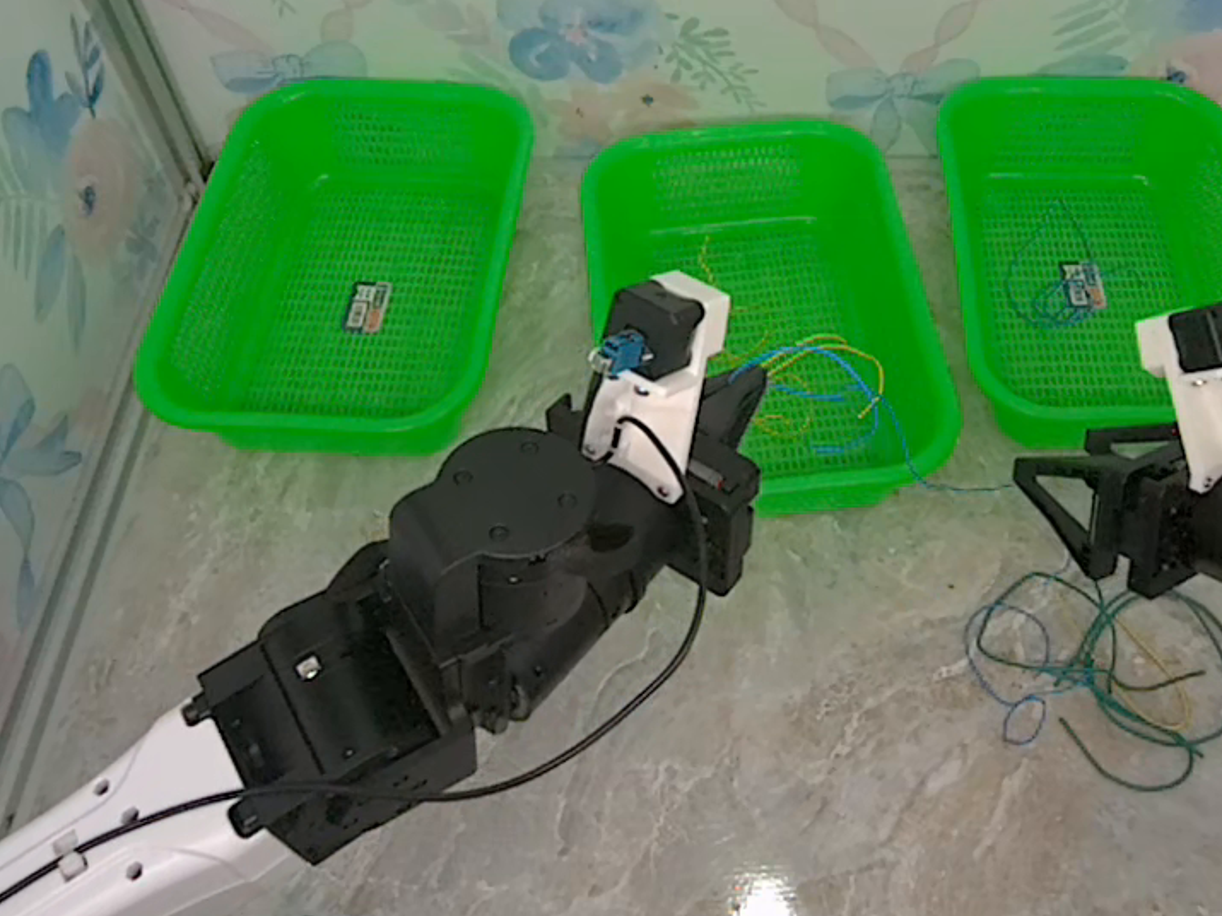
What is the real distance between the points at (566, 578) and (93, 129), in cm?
85.1
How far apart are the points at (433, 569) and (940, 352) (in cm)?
61.1
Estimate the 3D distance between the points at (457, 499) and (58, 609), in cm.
70.0
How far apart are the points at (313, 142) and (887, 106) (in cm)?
53.8
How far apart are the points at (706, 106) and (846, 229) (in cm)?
18.6
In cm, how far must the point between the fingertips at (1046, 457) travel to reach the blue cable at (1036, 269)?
44.4
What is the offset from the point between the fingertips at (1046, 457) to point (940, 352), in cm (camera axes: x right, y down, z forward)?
-2.0, -4.9, 24.4
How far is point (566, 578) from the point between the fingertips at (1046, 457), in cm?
36.8
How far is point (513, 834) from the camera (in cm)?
85.0
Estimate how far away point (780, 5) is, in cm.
113.3
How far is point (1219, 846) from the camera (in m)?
0.84
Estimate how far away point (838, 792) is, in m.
0.86
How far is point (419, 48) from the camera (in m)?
1.16
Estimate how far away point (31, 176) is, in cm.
101.0
